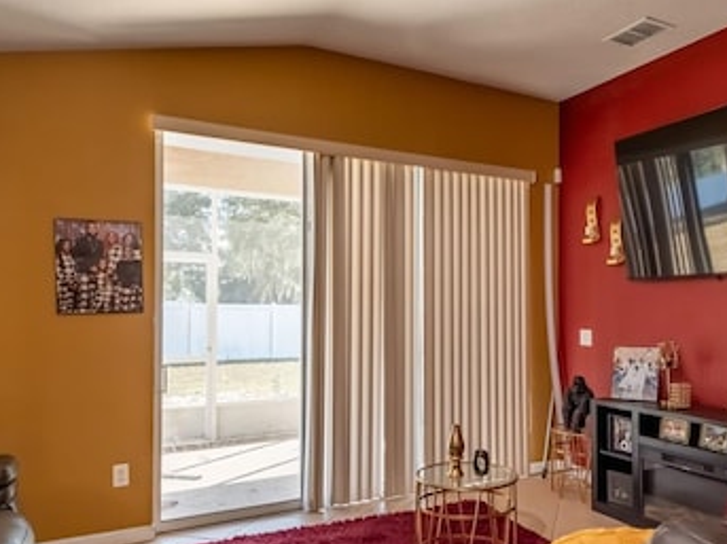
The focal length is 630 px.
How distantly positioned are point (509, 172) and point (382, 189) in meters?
1.04

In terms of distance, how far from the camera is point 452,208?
427 cm

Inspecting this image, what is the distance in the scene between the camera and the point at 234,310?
6.05 m

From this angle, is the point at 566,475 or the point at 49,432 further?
the point at 566,475

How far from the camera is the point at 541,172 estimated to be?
4.65 m

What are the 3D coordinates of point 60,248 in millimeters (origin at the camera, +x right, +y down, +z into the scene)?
(-1488, -115, 3353)

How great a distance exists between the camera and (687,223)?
11.2 ft

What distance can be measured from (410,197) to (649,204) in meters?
1.49

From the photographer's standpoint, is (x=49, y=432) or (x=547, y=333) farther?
(x=547, y=333)

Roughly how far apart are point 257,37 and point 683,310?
295cm

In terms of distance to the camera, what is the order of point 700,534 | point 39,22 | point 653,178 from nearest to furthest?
1. point 700,534
2. point 39,22
3. point 653,178

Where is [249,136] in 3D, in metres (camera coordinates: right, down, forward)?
(-0.64, -0.78, 3.73)

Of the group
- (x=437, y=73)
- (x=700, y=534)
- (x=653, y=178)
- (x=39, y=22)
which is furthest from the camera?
(x=437, y=73)

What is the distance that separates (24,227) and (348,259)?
1690 millimetres

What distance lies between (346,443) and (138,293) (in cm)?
148

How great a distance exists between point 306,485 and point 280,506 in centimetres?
22

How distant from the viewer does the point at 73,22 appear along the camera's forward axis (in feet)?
10.1

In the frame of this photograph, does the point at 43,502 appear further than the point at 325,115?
No

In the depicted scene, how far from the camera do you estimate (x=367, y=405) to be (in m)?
3.96

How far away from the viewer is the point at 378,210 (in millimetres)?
4036

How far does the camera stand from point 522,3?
10.3ft

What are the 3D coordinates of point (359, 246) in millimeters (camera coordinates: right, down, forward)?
(-10, -158, 3981)

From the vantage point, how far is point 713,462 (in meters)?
3.02
